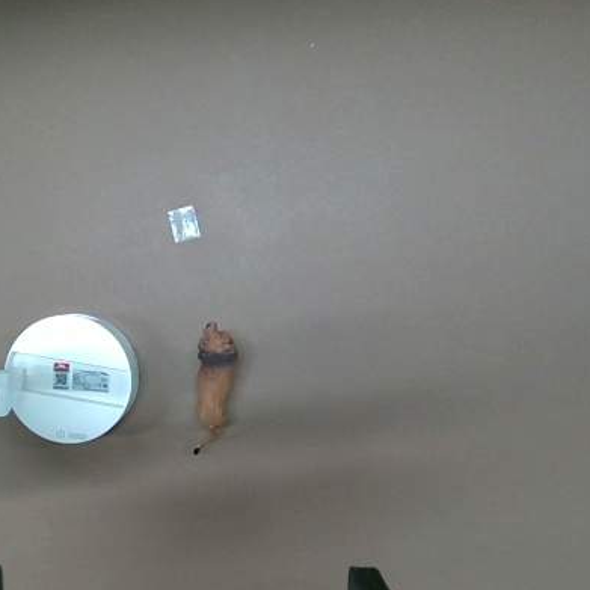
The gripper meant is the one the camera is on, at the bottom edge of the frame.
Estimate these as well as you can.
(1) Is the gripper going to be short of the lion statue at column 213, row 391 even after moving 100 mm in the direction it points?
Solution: yes
